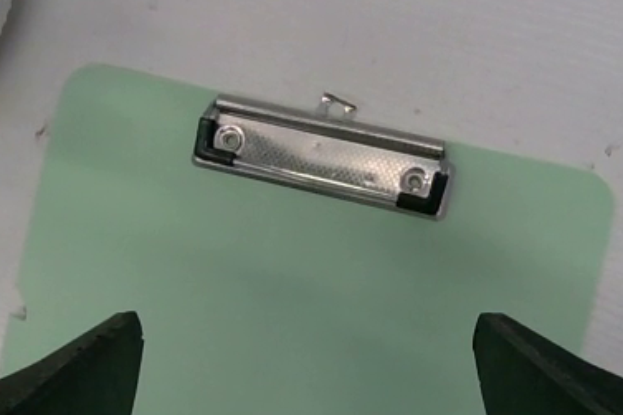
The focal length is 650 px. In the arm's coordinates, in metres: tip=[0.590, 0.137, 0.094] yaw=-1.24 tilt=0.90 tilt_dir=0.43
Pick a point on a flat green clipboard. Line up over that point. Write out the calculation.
Flat green clipboard: pixel (321, 268)
Spot straight below the gripper: (340, 305)
Error right in the picture ~ -0.007 m
Error up in the picture ~ 0.013 m
Picture right, in the arm's axes = (cos(yaw), sin(yaw)) = (cos(-1.24), sin(-1.24)) = (0.325, -0.946)
Picture up, in the arm's axes = (-sin(yaw), cos(yaw)) = (0.946, 0.325)
Move = error right * picture right + error up * picture up = -0.007 * (0.325, -0.946) + 0.013 * (0.946, 0.325) = (0.010, 0.011) m
Target = tip + move = (0.590, 0.137) + (0.010, 0.011) = (0.600, 0.148) m
Distance to move = sqrt(0.010**2 + 0.011**2) = 0.015 m
Lined up before the move (within 0.02 m)? 0.015 < 0.02, so yes
